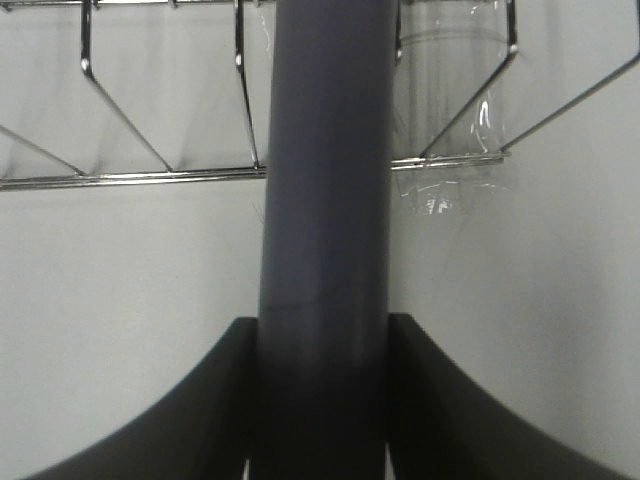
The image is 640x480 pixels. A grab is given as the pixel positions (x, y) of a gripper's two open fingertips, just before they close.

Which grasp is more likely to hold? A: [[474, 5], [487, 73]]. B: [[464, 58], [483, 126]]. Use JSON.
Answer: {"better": "B", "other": "finger_hits_object"}

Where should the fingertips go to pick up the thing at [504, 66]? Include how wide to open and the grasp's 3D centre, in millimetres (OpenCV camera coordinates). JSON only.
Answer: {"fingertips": [[453, 71], [503, 111]], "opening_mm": 26, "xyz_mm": [64, -54, 205]}

